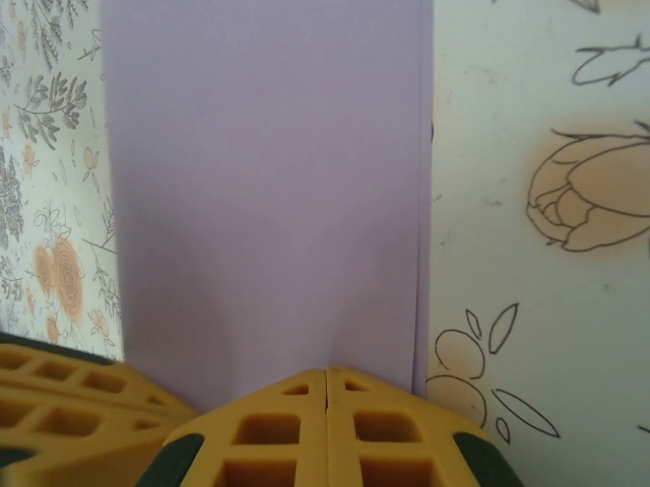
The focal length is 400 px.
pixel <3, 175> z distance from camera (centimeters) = 27
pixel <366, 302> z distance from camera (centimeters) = 8
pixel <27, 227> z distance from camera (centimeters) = 25
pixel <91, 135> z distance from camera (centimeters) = 17
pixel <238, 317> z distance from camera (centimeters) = 11
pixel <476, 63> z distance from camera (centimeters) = 6
